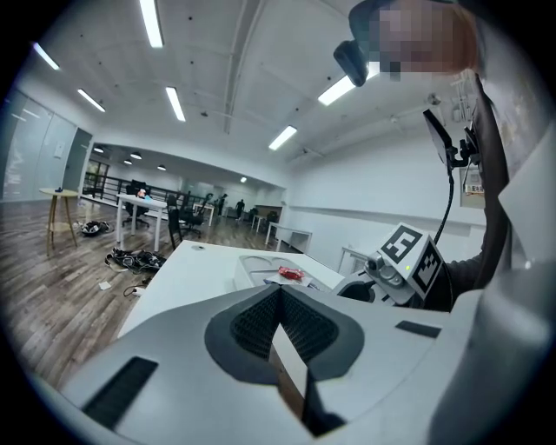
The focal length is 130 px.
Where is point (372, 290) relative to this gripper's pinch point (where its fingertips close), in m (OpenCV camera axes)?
(0.126, 0.047, 0.045)

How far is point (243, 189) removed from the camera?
17.307 feet

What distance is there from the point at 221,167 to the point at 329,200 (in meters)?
3.466

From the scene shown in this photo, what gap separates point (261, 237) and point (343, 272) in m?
3.077

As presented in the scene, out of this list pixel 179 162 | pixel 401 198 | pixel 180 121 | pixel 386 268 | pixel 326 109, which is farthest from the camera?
pixel 179 162

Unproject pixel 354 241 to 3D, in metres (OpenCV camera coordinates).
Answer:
(1.488, 0.392, 2.430)

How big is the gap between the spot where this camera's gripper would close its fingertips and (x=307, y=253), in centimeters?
371.8

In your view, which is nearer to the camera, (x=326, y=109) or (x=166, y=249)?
(x=166, y=249)

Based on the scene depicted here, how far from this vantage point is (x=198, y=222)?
9.453ft

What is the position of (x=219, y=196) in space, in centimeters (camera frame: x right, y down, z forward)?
(-244.9, -100.8, 499.6)

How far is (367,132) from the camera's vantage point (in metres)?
2.091

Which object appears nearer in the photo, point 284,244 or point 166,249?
point 166,249

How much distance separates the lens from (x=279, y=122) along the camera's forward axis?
2.917m

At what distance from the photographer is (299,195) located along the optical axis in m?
4.399

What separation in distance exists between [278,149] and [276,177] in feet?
3.276

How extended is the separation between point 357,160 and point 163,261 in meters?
3.862

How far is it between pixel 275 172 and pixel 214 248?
450.2 centimetres

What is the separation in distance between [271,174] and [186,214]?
309.0 centimetres

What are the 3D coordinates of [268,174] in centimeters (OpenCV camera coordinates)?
(-43.1, -171.7, 457.7)

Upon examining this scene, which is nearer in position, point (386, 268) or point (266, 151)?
point (386, 268)

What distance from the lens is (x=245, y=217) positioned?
18.116 feet

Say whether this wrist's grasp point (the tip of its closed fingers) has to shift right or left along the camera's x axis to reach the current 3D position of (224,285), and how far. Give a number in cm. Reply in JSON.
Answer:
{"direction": "left", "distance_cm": 17.5}

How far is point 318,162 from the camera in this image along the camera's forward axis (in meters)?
3.739

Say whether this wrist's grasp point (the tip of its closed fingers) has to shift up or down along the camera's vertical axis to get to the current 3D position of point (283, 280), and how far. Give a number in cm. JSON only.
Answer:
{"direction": "down", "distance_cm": 7.9}

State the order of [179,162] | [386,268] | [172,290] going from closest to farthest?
[386,268] < [172,290] < [179,162]

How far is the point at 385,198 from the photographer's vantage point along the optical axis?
74.87 inches

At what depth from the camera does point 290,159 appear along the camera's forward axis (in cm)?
446.7
